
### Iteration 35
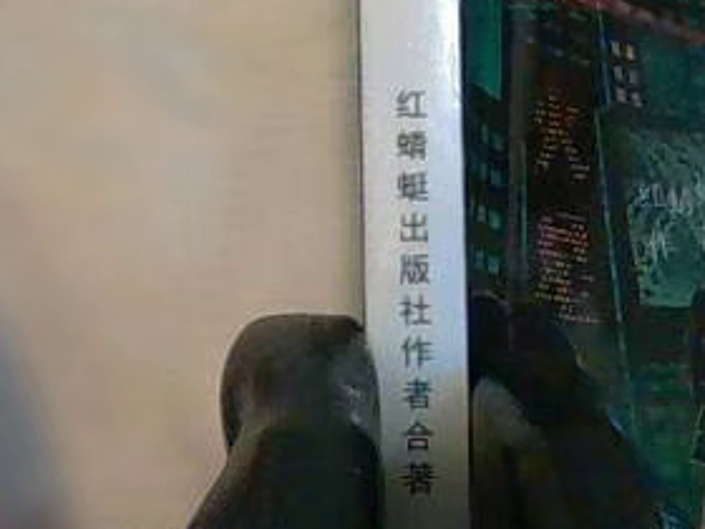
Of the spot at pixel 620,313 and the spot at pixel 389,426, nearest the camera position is the spot at pixel 389,426.

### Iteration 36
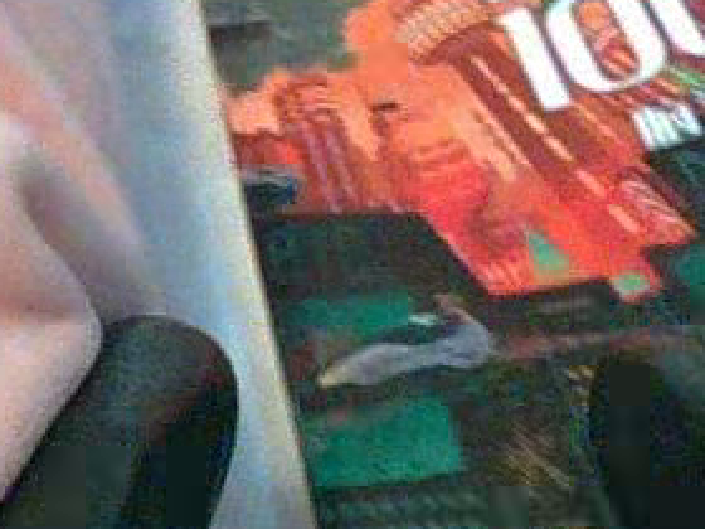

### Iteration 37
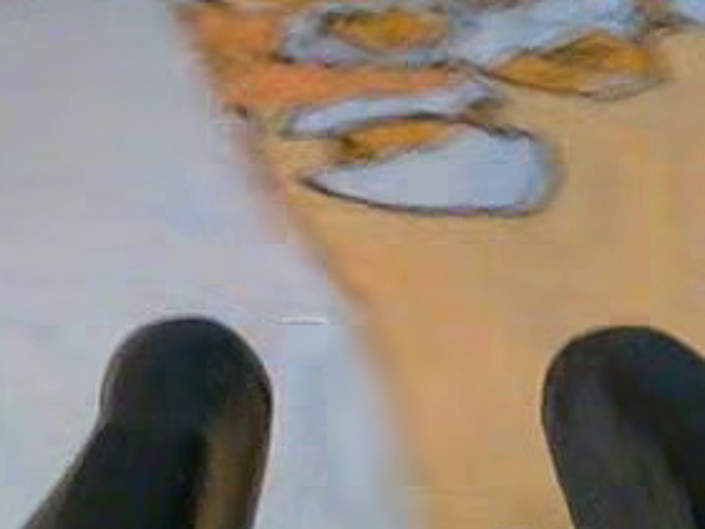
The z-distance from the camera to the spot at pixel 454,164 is 58.1 centimeters.
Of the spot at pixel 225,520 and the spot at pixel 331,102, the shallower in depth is the spot at pixel 225,520.
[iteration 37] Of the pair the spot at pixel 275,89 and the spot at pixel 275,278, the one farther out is the spot at pixel 275,89.
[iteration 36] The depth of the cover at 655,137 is 15.0 centimeters.
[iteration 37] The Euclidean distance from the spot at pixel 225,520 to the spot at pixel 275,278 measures 43.8 centimeters.
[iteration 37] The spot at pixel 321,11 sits 90.4 centimeters from the camera.
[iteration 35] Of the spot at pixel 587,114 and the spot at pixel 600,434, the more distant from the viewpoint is the spot at pixel 587,114.
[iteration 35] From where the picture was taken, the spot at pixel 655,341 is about 12.7 centimeters away.
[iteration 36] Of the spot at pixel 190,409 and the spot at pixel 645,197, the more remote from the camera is the spot at pixel 645,197.
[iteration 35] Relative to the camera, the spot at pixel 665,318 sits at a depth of 12.8 centimeters.
